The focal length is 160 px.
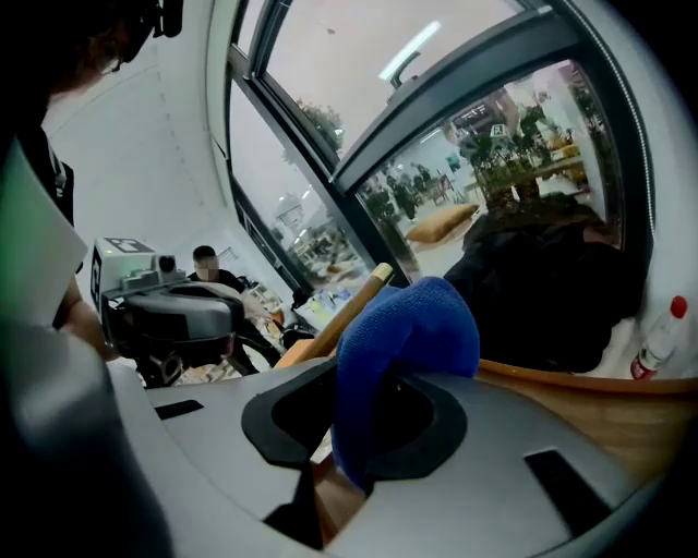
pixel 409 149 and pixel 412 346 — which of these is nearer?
pixel 412 346

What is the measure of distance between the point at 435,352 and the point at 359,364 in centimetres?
4.6

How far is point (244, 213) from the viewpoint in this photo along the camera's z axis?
1752mm

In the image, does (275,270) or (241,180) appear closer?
(241,180)

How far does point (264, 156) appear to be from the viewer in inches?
35.72

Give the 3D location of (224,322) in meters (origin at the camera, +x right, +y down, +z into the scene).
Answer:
(-0.091, 0.031, 0.093)

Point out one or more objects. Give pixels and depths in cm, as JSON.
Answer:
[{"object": "blue cloth", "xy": [398, 349], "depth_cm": 8.2}]

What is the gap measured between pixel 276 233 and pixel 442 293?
202.5 centimetres

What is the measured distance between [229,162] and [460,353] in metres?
2.05

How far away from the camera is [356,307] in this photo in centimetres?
21.6

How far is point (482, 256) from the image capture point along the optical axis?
1.140ft

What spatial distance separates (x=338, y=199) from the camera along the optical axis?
644 millimetres

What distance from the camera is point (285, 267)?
2.04 metres

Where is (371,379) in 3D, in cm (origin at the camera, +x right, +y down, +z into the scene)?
(0.8, 5.6, 8.0)

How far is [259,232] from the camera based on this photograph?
6.074 feet

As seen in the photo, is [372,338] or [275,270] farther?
[275,270]

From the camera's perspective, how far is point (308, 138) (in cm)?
54.4

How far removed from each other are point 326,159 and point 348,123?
0.578 feet
